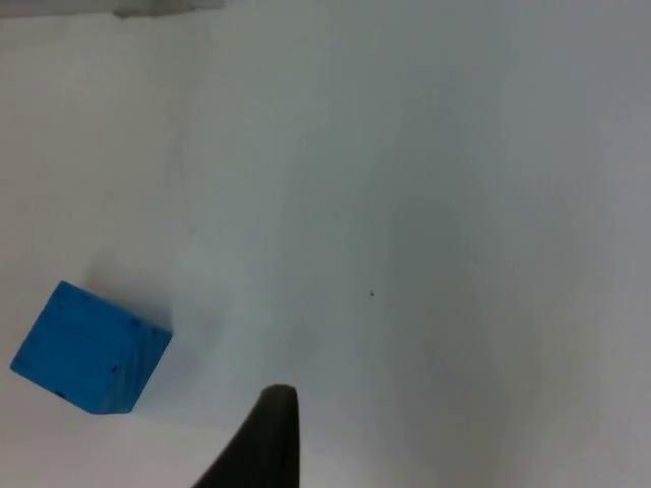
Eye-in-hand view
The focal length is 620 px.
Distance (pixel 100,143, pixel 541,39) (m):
0.279
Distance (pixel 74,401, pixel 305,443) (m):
0.120
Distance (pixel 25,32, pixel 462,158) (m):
0.292
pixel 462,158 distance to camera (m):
0.371
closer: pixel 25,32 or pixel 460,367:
pixel 460,367
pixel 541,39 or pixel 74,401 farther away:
pixel 541,39
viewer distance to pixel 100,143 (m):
0.385
